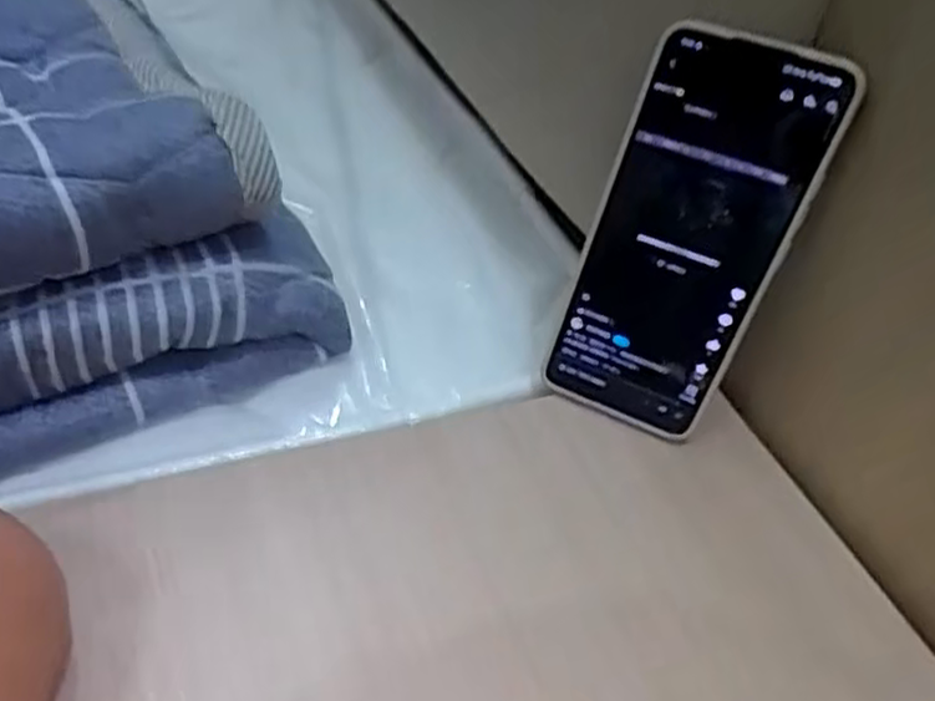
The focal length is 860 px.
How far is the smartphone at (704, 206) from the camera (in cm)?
36.5
